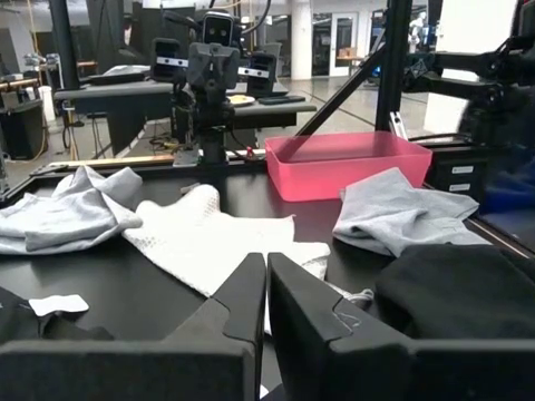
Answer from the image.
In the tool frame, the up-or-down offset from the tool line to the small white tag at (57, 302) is 162 millimeters down.
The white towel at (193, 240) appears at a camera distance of 464 millimeters.
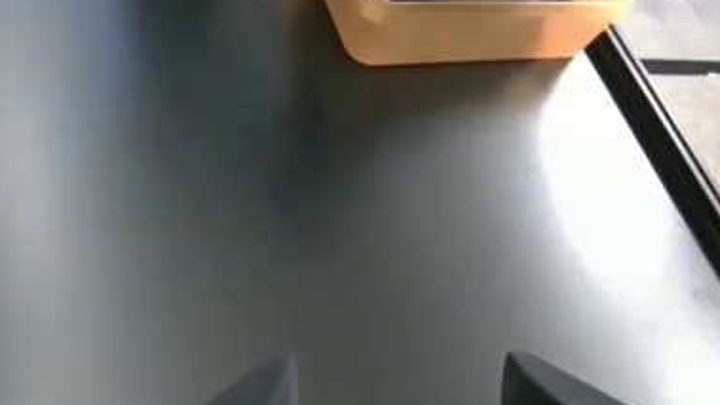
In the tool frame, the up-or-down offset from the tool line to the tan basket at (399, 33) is 64 millimeters up.
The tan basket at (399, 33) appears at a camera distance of 456 millimeters.
